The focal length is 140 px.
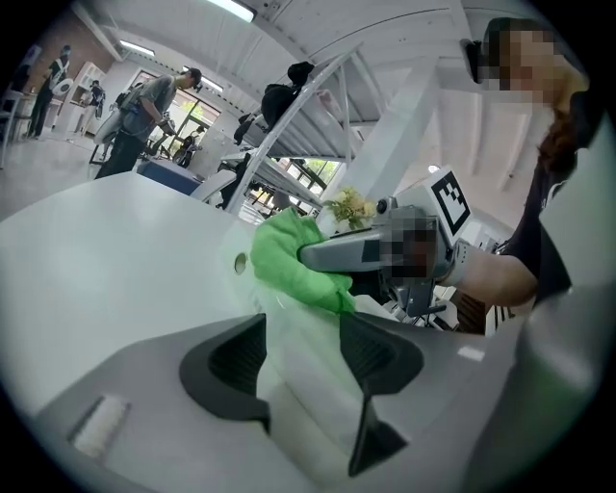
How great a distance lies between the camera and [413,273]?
11.2 centimetres

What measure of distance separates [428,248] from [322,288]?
103 millimetres

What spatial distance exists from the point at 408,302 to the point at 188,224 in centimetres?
36.9

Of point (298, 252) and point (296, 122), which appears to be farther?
point (296, 122)

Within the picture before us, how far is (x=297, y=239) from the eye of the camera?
141mm

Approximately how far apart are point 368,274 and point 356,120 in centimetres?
144.6

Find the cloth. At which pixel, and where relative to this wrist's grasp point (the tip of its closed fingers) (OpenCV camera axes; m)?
(293, 260), offset (-0.019, -0.038, 0.024)

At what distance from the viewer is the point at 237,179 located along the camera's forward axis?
0.538m

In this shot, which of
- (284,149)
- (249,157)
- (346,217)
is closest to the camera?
(346,217)

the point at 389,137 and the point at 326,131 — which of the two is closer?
the point at 389,137

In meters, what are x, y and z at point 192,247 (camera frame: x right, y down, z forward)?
(-0.172, 0.006, 0.192)

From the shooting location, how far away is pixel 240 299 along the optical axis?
163mm

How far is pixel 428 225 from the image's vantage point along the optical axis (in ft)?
0.349

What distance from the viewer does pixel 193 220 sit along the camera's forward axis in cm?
26.7

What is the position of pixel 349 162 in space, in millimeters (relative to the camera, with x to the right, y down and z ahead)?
(281, -505, 808)

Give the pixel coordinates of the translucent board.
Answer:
[299,385]

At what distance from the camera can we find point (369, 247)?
0.391 ft

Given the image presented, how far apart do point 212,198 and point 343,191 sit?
0.553 m

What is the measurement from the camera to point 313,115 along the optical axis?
27.62 inches
